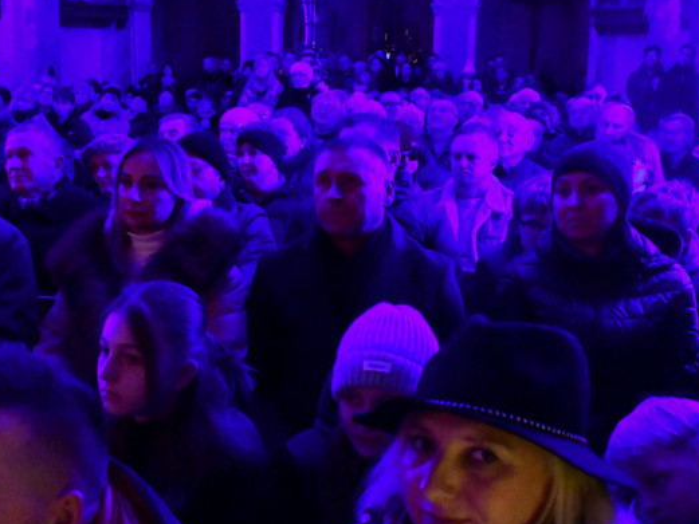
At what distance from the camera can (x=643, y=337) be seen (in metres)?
2.86

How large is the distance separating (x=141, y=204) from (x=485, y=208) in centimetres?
219

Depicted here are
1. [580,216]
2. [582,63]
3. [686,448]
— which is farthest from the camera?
[582,63]

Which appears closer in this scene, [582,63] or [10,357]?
[10,357]

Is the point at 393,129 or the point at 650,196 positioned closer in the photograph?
the point at 650,196

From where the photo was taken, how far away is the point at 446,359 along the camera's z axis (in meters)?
1.40

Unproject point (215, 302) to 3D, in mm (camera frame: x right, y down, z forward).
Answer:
(-370, 111, 2925)

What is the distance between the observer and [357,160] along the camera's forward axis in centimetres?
295

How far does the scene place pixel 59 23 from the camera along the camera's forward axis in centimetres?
1937

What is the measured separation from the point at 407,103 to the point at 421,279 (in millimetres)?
5179

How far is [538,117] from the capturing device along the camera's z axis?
9.87 metres

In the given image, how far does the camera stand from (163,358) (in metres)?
2.13

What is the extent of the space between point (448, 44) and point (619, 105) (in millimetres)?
14257

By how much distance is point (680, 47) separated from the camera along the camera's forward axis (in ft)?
49.6

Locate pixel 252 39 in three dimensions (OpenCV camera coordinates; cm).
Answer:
(-191, -437, 2130)

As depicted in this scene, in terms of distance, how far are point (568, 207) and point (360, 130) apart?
2.32 feet

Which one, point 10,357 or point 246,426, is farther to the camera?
point 246,426

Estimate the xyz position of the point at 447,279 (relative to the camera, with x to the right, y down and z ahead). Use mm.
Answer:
(275, 50, 3007)

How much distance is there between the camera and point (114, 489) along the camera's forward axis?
1488mm

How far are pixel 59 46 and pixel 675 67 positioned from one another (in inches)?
427

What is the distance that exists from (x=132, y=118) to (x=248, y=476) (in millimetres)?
9477

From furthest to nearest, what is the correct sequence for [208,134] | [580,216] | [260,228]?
[208,134]
[260,228]
[580,216]

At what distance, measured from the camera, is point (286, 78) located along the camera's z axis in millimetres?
13922
